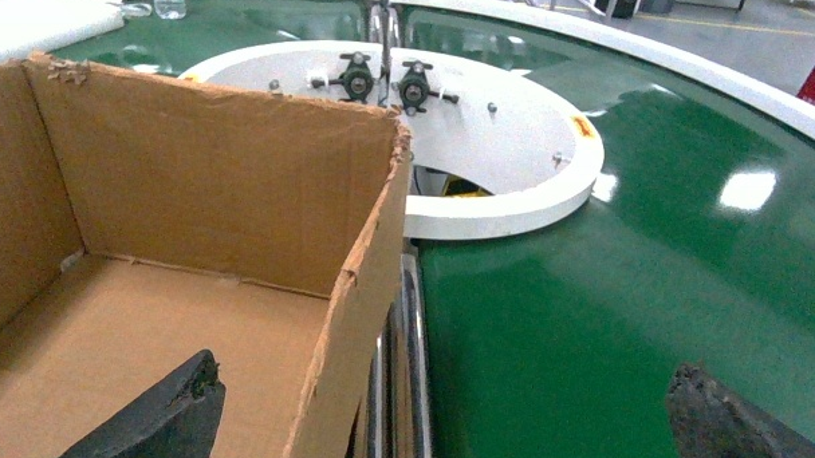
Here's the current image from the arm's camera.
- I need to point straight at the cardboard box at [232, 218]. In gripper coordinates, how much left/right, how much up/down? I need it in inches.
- Left by 6.3 inches, down by 5.7 inches
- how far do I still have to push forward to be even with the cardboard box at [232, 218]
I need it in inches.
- 13.6 inches
